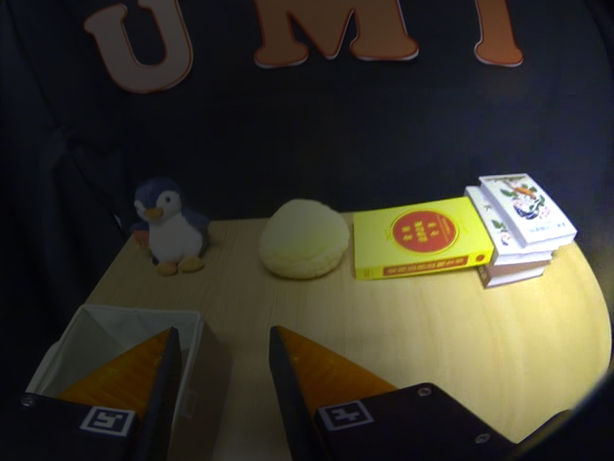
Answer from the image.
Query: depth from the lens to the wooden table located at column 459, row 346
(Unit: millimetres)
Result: 427
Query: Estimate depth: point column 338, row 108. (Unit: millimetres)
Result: 633
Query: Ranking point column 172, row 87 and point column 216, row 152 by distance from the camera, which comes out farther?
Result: point column 216, row 152
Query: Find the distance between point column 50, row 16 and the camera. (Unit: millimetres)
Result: 448
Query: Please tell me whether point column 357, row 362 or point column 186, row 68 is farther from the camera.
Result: point column 186, row 68
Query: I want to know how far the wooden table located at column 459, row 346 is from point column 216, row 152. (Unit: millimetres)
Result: 731
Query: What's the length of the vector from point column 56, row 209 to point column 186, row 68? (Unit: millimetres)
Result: 649
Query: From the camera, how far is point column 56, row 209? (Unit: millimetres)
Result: 735
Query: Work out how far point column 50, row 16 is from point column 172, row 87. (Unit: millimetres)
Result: 529
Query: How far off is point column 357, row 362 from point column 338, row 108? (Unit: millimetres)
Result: 563
